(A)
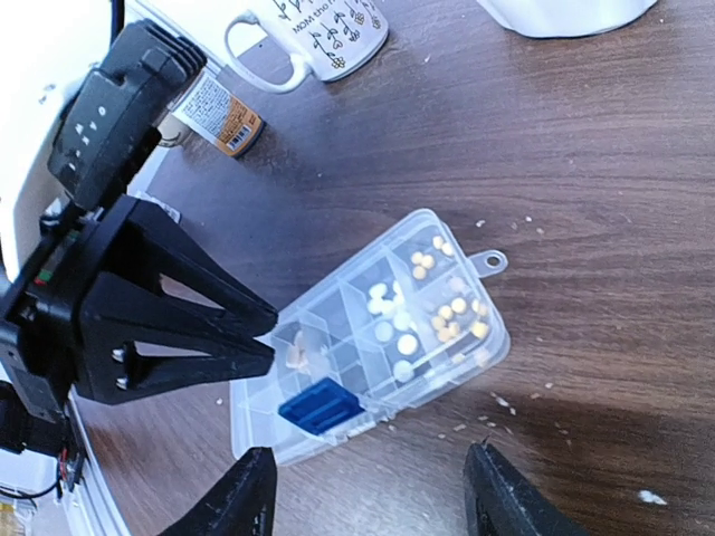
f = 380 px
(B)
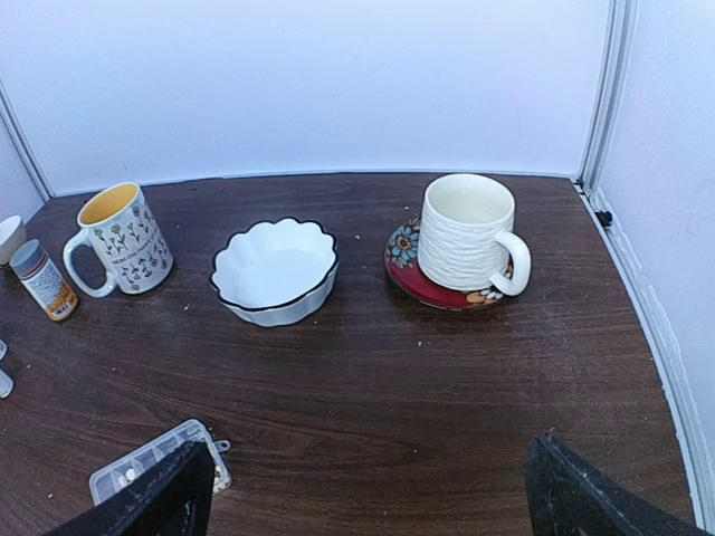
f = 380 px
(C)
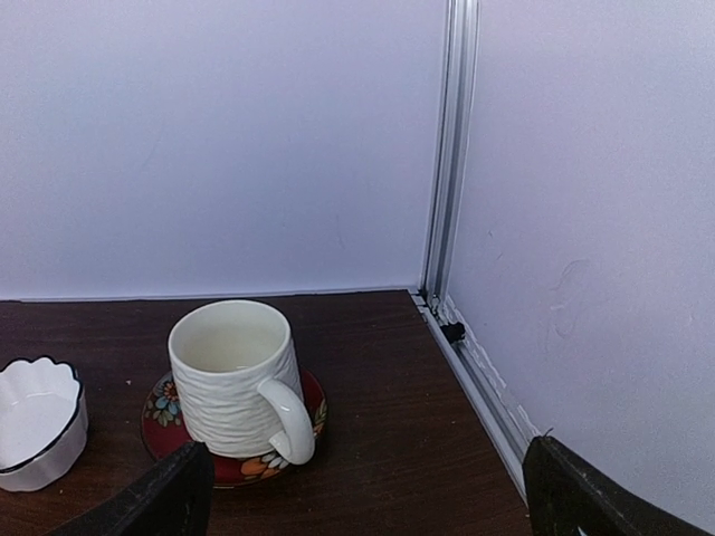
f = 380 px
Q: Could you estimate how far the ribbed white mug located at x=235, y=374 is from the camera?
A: approx. 0.221 meters
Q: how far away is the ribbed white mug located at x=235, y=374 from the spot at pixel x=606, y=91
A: approx. 0.330 meters
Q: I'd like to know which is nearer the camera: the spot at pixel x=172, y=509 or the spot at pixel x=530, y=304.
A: the spot at pixel x=172, y=509
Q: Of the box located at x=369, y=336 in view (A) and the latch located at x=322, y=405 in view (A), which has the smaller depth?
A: the latch
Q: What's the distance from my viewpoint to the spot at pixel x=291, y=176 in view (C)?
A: approx. 0.458 meters
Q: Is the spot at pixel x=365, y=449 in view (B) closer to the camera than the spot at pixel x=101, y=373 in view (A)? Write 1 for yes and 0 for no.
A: 0
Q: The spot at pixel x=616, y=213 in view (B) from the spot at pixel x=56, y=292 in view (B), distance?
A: approx. 0.813 meters
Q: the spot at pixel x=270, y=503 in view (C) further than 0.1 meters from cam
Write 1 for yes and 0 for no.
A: 1
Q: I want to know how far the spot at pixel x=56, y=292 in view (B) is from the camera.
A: approx. 0.380 meters
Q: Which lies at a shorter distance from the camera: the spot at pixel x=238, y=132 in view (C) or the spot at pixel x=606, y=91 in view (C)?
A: the spot at pixel x=606, y=91 in view (C)
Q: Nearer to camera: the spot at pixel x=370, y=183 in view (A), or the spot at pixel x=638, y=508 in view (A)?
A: the spot at pixel x=638, y=508 in view (A)
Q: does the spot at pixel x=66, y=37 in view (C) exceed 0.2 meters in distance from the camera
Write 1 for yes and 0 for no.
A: 1
